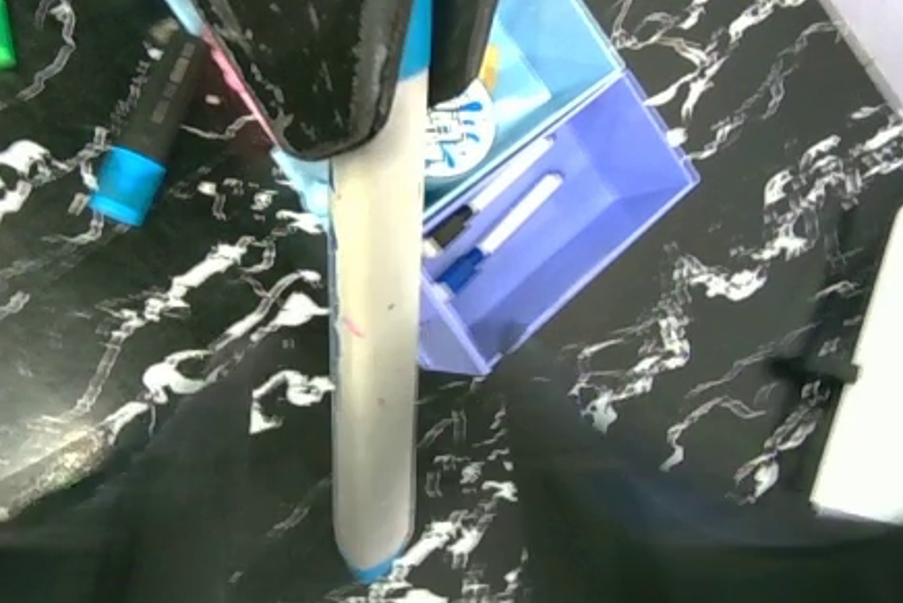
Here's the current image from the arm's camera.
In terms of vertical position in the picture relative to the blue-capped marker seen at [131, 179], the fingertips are further down.
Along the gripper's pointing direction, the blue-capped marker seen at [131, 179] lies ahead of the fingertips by 205 millimetres.
